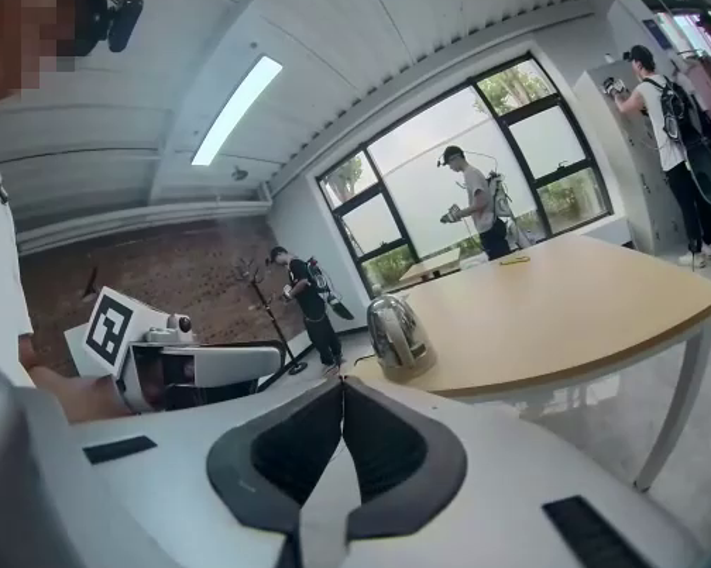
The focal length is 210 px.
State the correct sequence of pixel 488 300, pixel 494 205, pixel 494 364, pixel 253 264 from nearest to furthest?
pixel 494 364 < pixel 488 300 < pixel 494 205 < pixel 253 264

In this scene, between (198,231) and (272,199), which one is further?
(272,199)

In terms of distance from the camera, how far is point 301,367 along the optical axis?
9.309 ft

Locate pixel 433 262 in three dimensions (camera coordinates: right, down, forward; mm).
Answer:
(816, -216, 2155)

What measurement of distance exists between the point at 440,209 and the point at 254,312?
281.3 cm

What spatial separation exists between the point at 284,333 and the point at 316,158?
2.579 metres

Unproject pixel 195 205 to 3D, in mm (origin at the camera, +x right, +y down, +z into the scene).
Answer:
(-1883, -920, 2039)

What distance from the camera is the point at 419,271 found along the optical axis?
2.136m

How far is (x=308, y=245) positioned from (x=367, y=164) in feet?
4.892

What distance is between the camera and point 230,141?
1.809 meters

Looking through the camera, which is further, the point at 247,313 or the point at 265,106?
the point at 247,313

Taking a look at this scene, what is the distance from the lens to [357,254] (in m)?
3.214

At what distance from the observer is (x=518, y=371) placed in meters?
0.357

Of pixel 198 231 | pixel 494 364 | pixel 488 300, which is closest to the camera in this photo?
pixel 494 364

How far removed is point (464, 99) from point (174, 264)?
13.183 feet

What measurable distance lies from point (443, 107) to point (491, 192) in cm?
148.5

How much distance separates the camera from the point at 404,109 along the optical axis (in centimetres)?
210.7

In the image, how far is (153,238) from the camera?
187.7 centimetres

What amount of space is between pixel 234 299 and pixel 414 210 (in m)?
2.631

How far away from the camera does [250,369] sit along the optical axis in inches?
5.82

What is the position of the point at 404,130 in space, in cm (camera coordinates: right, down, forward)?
(65.2, -198.1, 235.9)

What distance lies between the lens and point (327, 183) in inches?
119.51

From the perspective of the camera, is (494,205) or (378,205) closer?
(494,205)
